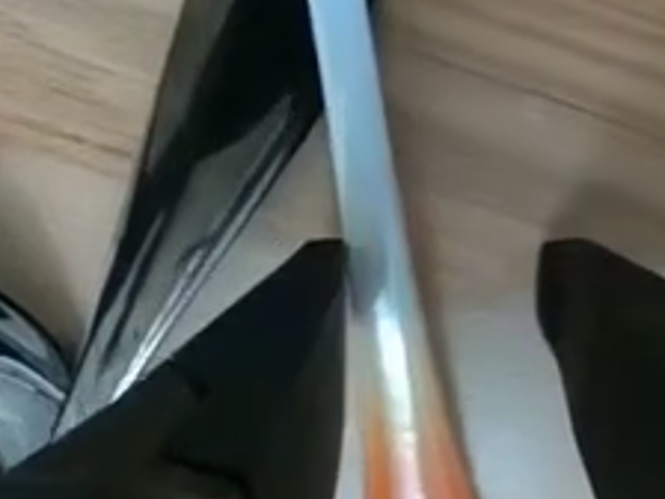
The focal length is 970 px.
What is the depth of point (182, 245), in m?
0.11
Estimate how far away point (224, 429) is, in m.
0.06
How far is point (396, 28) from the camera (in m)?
0.10
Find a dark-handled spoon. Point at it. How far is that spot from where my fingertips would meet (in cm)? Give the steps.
Where the fingertips would meet: pixel (457, 285), depth ≈ 11.0 cm
Dark-handled spoon: pixel (200, 167), depth ≈ 10.8 cm
Ahead = object depth - fingertip depth = 10.8 - 11.0 = -0.2 cm
Right of the fingertips ≈ -2.9 cm
Down from the fingertips ≈ -1.3 cm
Distance = sqrt(ahead^2 + right^2 + down^2) = sqrt((-0.2)^2 + (-2.9)^2 + (-1.3)^2) = 3.2 cm
